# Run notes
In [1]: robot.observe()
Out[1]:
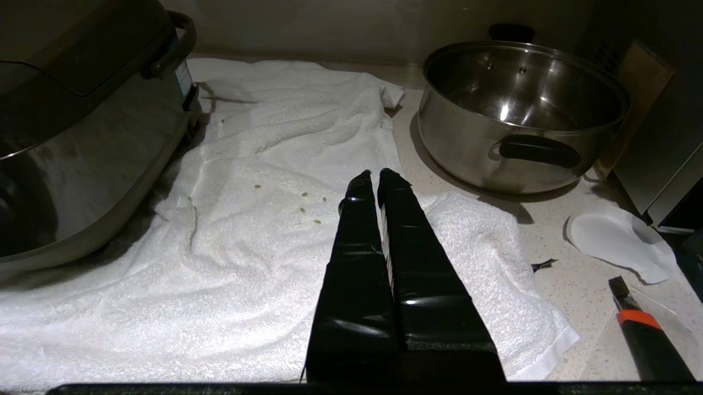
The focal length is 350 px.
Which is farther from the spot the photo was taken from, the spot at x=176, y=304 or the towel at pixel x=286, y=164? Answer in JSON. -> {"result": "towel at pixel x=286, y=164"}
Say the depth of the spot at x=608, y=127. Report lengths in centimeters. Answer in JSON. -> {"result_cm": 37.1}
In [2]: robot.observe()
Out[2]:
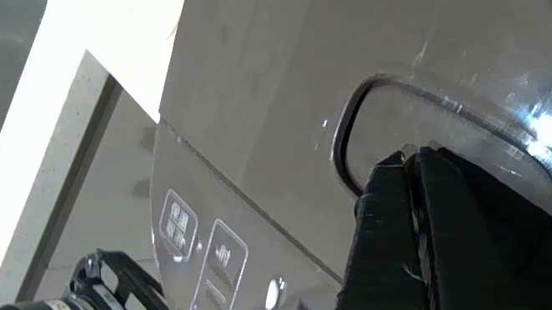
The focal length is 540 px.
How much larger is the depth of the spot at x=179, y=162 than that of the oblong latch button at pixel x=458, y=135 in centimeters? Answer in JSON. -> {"result_cm": 9.1}
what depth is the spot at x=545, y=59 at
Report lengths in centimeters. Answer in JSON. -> {"result_cm": 11.3}
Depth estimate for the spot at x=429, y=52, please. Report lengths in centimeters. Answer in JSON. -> {"result_cm": 14.0}
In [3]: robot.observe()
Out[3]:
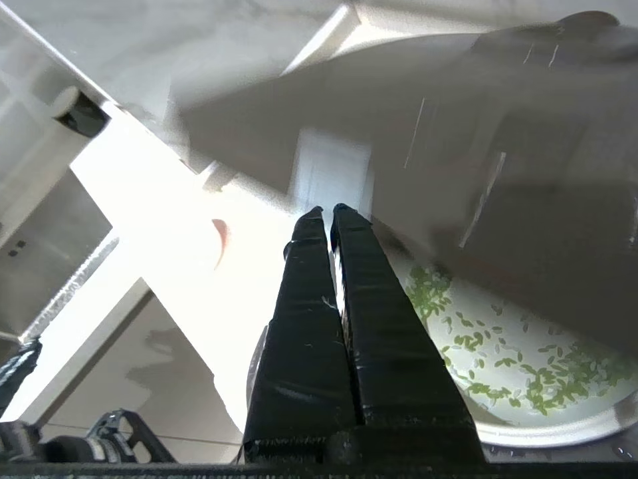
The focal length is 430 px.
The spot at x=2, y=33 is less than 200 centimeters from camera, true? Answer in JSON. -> {"result": true}
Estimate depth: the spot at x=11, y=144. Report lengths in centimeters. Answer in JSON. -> {"result_cm": 101.7}
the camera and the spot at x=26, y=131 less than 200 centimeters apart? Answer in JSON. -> {"result": true}
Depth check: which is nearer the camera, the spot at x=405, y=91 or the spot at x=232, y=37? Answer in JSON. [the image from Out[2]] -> {"result": "spot at x=405, y=91"}
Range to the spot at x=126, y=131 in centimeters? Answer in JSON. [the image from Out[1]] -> {"result_cm": 33.9}
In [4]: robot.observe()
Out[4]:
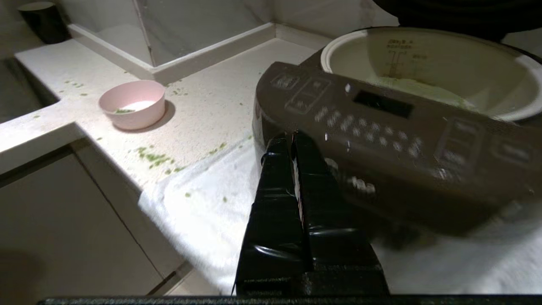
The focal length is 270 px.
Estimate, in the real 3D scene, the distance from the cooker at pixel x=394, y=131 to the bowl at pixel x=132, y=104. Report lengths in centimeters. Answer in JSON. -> {"result_cm": 53.9}
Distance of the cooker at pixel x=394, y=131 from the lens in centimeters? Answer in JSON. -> {"result_cm": 18.2}
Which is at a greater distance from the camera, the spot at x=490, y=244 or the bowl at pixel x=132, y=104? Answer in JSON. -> {"result": "bowl at pixel x=132, y=104"}
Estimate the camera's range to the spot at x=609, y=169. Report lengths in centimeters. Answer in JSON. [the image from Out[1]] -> {"result_cm": 46.5}
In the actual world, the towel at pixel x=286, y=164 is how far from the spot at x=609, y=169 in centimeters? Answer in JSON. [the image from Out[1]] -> {"result_cm": 43.2}
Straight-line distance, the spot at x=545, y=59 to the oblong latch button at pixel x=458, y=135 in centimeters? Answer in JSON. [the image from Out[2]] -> {"result_cm": 2.8}
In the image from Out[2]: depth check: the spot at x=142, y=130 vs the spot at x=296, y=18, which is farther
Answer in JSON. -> {"result": "spot at x=142, y=130"}
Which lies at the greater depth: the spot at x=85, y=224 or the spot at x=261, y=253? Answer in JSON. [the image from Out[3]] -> {"result": "spot at x=85, y=224"}
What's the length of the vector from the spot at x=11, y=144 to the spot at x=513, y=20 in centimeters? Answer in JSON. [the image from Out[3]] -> {"result_cm": 111.7}
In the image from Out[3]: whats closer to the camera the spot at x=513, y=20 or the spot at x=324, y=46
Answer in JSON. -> {"result": "spot at x=513, y=20"}
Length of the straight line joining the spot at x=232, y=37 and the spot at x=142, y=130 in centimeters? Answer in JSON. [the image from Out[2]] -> {"result_cm": 59.7}
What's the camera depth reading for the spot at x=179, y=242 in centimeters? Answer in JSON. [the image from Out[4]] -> {"result_cm": 34.0}
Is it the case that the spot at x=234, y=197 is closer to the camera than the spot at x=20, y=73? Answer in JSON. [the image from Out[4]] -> {"result": true}
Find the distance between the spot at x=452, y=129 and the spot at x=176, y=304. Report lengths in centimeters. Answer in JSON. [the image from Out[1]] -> {"result_cm": 34.7}
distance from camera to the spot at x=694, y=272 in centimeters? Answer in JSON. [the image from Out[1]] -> {"result_cm": 35.9}
